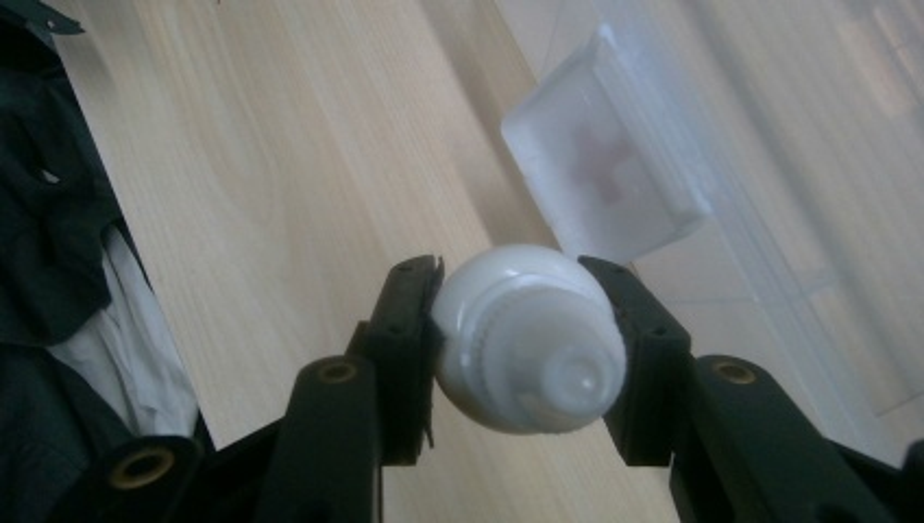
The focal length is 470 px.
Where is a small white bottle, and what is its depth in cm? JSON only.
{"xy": [524, 336], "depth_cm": 7.2}
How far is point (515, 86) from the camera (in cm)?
23.5
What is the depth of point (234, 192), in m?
0.23
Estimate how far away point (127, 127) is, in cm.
23.5
